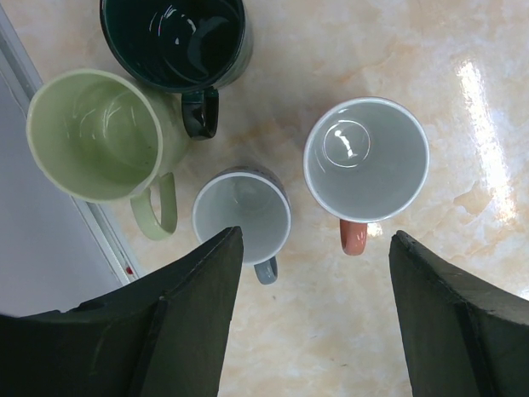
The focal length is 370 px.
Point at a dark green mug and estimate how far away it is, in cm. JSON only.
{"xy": [177, 31], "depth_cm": 30.1}
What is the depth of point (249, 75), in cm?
31.6
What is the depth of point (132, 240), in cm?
34.8
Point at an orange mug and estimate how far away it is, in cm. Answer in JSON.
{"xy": [368, 147], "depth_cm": 33.4}
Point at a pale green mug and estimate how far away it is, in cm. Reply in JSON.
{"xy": [104, 128], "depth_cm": 31.6}
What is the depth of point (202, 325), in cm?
9.8
